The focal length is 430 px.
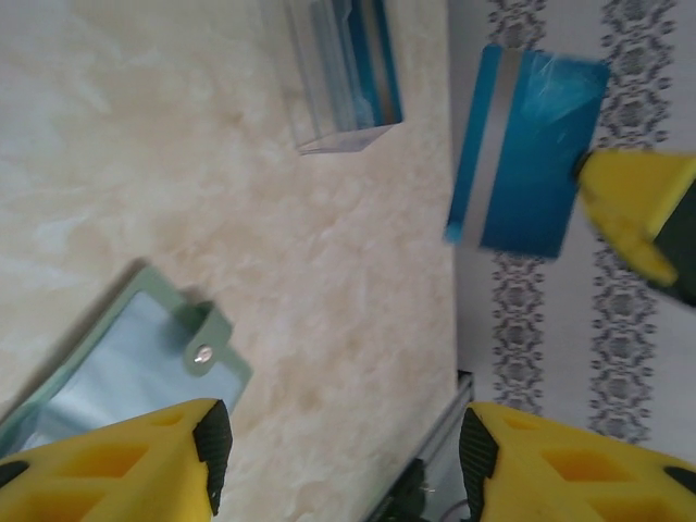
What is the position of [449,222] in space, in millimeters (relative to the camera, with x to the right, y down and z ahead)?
(49, -19, 192)

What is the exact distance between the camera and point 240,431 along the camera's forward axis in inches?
10.76

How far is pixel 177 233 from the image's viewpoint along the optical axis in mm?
229

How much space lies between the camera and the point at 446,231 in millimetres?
192

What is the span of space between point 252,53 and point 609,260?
513mm

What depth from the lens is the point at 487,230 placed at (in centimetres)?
19.0

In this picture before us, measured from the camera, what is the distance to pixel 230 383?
0.865 ft

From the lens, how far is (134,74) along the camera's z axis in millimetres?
205

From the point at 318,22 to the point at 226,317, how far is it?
0.214 m

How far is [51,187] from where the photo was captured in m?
0.177

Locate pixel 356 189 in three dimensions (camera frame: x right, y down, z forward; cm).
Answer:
(1.3, -6.6, 37.7)

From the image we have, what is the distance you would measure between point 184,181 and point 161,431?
0.182 m

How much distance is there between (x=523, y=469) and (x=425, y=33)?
525mm

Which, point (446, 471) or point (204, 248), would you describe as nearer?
point (204, 248)

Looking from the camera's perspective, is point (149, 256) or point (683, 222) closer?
point (683, 222)

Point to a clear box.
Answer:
[343, 65]

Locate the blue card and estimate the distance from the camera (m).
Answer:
[527, 152], 0.183 m

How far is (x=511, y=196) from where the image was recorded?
18.6cm

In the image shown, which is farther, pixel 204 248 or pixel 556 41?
pixel 556 41
